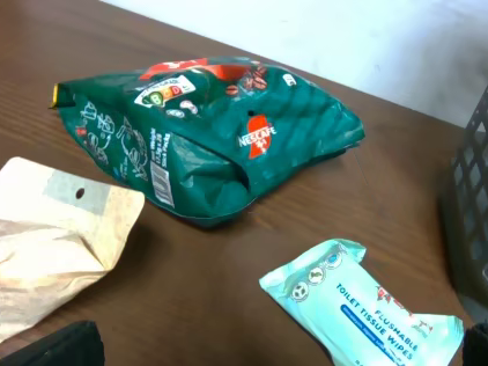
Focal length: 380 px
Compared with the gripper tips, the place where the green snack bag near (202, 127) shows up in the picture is higher.
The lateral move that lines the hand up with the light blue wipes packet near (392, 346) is 66 millimeters to the right.
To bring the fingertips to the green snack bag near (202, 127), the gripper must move 58 millimeters to the left, 4 millimeters up and 205 millimeters forward.
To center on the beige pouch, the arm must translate left.
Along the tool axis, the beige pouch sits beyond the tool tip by 90 millimeters.
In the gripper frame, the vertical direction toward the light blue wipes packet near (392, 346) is down.
